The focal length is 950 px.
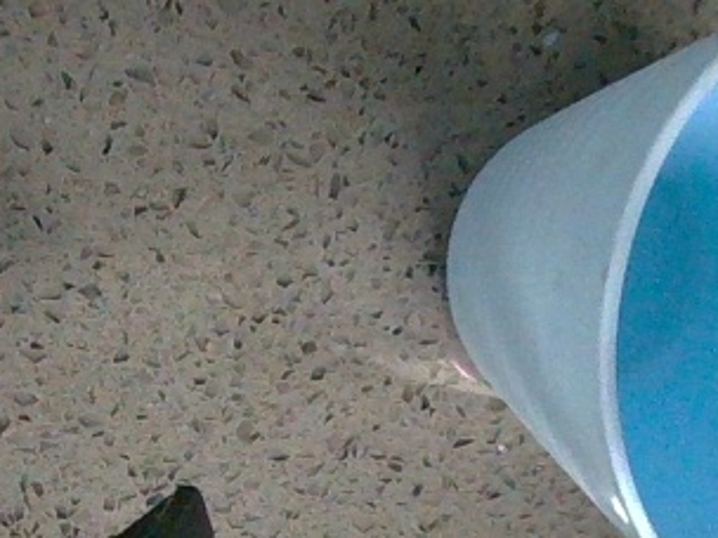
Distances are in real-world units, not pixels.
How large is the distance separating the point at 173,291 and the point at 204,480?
0.032 metres

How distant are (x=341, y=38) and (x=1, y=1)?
0.052 m

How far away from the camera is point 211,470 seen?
6.41 inches

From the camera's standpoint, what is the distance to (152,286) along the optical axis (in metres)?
0.159

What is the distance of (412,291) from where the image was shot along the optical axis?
0.168 meters

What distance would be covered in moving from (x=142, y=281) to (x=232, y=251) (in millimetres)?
15

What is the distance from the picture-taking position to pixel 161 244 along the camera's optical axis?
6.27 inches

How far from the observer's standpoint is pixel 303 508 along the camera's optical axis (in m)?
0.166

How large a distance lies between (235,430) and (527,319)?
0.224 ft

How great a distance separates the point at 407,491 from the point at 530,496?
0.024 meters

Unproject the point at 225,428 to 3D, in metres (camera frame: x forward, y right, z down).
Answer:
(0.163, -0.022, 0.027)

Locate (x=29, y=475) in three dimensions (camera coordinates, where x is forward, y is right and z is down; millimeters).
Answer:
(157, -52, 33)

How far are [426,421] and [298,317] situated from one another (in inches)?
1.18

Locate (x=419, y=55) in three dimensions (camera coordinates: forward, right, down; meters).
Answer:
(0.166, 0.011, -0.037)

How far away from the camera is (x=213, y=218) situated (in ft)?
0.527

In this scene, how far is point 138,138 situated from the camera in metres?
0.158

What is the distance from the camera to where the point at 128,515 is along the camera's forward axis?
0.161 meters

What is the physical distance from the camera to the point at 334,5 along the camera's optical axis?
0.163m
